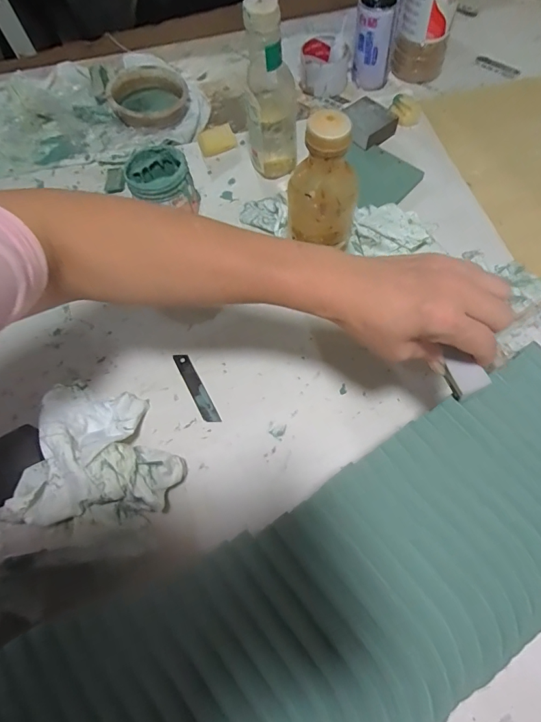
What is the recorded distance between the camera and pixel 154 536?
410 mm

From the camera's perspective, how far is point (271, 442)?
0.444 m

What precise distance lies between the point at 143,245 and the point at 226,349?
0.742 ft

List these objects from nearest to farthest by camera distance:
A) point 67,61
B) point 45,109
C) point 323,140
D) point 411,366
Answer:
point 323,140 → point 411,366 → point 45,109 → point 67,61

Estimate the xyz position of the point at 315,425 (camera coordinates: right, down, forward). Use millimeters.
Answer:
(53, 73, 447)

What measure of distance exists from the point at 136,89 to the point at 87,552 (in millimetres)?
712

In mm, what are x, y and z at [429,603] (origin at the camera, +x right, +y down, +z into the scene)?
(109, 164, 263)

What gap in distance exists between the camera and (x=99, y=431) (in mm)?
417

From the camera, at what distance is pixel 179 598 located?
10.96 inches

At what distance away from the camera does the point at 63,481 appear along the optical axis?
1.208 feet

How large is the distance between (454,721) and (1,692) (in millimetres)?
352

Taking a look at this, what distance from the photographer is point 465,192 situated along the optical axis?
22.53 inches

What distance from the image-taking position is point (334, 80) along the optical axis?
68.5 cm

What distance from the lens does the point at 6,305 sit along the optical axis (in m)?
0.252

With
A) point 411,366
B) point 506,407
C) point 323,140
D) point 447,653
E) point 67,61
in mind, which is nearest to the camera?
point 447,653

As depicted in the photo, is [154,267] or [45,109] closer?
[154,267]

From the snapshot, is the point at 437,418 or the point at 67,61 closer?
the point at 437,418

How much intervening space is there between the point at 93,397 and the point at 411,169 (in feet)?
1.746

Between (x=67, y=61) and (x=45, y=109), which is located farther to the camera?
(x=67, y=61)

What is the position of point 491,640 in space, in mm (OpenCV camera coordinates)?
(151, 190, 260)

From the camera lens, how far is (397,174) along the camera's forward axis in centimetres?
58.0

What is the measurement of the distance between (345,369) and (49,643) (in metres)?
0.357

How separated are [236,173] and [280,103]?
11.5cm
